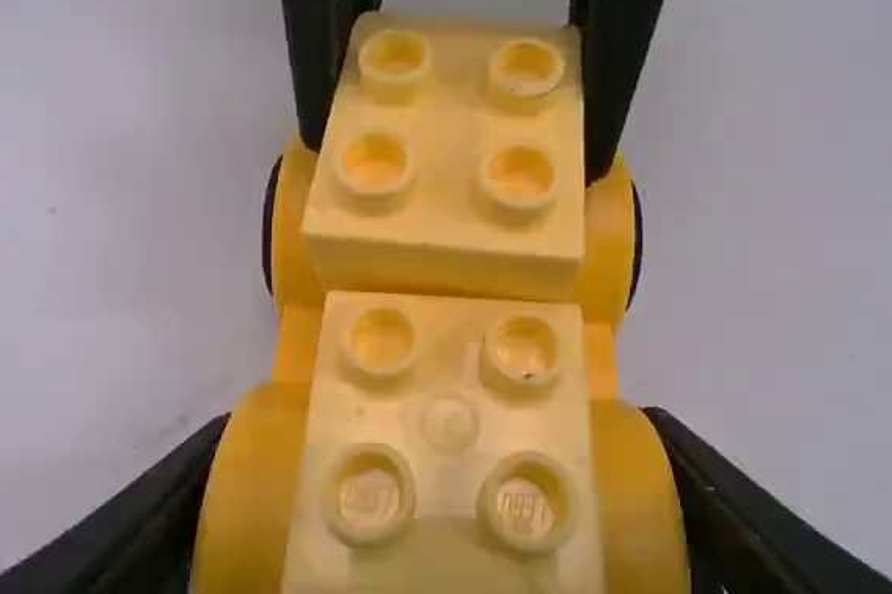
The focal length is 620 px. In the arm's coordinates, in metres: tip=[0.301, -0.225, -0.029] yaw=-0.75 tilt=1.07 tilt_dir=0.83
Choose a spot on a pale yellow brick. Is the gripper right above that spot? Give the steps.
Pale yellow brick: at (448, 454)
Spot straight below the gripper: (439, 445)
Gap right in the picture ≈ 0.002 m
Gap up in the picture ≈ -0.009 m
Picture right, in the arm's axes = (cos(yaw), sin(yaw)) = (cos(-0.75), sin(-0.75)) = (0.732, -0.682)
Picture up, in the arm's axes = (-sin(yaw), cos(yaw)) = (0.682, 0.732)
Move = gap right × picture right + gap up × picture up = 0.002 × (0.732, -0.682) + (-0.009) × (0.682, 0.732) = (-0.005, -0.008) m
Target = tip + move = (0.301, -0.225) + (-0.005, -0.008) = (0.296, -0.233) m
Distance to move = √((-0.005)² + (-0.008)²) = 0.009 m
Lined up (within 0.02 m)? 0.009 < 0.02, so yes
